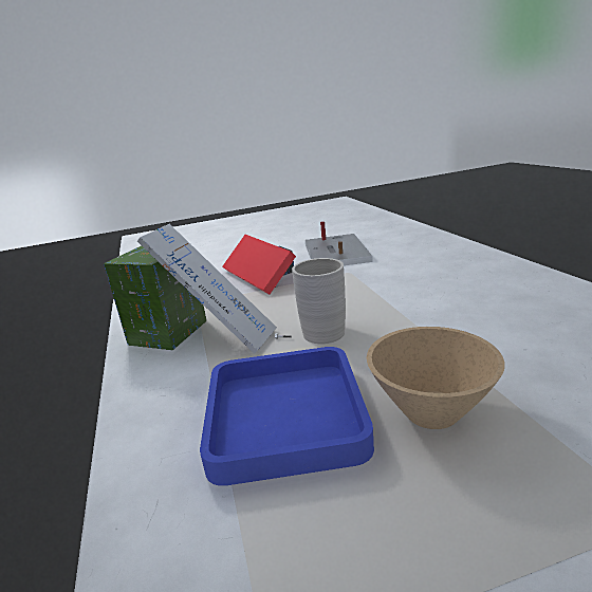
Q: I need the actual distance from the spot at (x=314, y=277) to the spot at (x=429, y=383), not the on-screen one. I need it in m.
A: roughly 0.168 m
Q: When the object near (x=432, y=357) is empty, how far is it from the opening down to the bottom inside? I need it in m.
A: roughly 0.051 m
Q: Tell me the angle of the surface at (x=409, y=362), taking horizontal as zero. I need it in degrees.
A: roughly 60 degrees
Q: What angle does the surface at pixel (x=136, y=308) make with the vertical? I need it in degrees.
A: roughly 0 degrees
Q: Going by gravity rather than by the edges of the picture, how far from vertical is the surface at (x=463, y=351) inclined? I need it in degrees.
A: roughly 28 degrees
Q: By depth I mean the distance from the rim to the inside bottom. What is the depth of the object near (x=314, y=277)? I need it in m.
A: roughly 0.088 m
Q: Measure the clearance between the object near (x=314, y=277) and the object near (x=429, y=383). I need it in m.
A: roughly 0.104 m
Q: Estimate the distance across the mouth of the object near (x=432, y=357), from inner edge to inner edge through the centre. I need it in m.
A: roughly 0.104 m
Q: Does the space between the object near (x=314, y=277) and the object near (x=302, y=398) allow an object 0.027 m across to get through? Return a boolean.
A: true
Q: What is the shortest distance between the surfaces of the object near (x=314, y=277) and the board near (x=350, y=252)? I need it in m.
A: roughly 0.212 m
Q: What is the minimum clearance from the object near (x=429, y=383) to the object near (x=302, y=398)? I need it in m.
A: roughly 0.020 m
